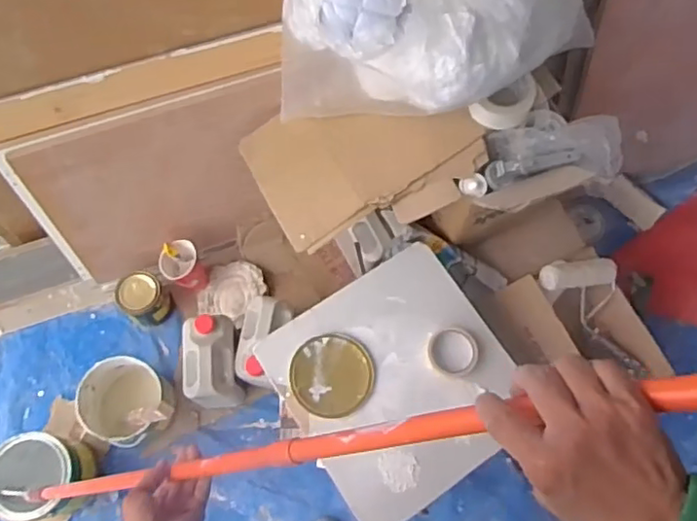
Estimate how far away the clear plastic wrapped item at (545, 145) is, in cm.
113.1
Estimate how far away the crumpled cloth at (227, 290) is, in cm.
154.0
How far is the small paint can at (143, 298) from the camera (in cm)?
147.4
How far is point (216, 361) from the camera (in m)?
1.321
